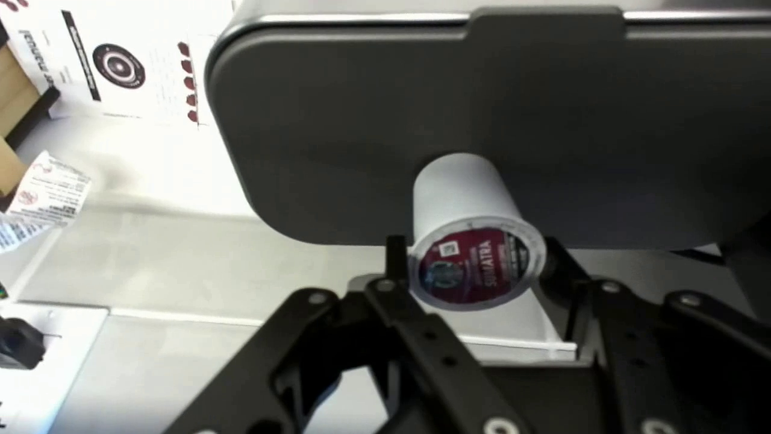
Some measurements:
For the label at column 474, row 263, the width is 39 mm.
